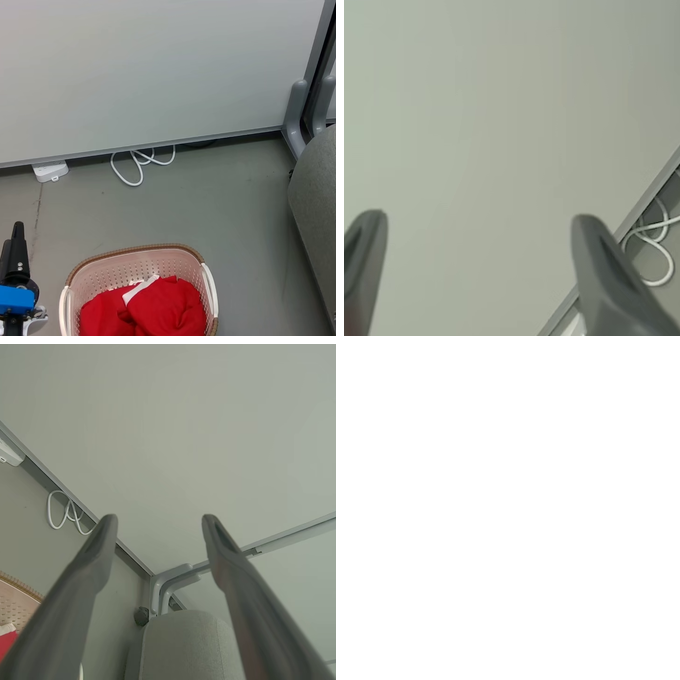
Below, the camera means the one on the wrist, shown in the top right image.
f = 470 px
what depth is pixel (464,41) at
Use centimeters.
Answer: around 66.1 cm
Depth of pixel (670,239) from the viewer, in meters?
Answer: around 0.828 m
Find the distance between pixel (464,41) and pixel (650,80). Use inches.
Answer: around 11.1 in
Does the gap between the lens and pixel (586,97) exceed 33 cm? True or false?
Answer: true
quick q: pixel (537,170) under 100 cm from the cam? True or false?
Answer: true
